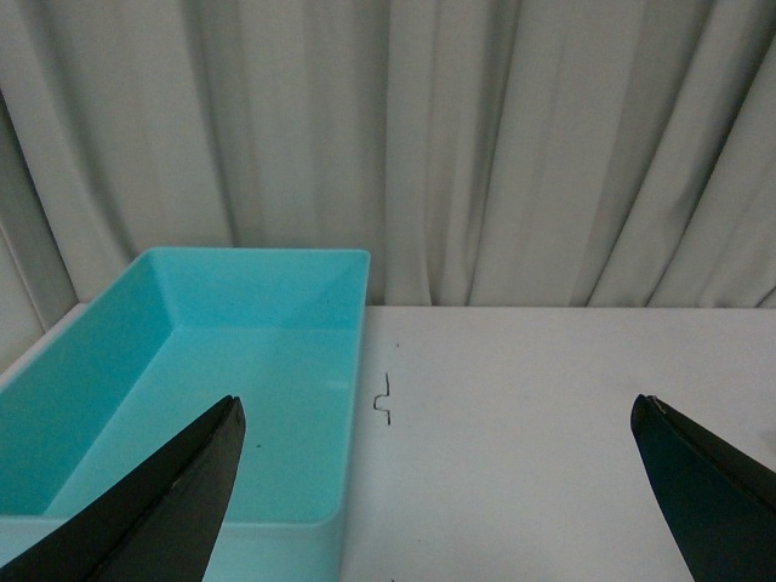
How far away from the fingertips is the turquoise box near (183,412) in cm? A rough figure will do. Write numbers in words.
=> forty-one centimetres
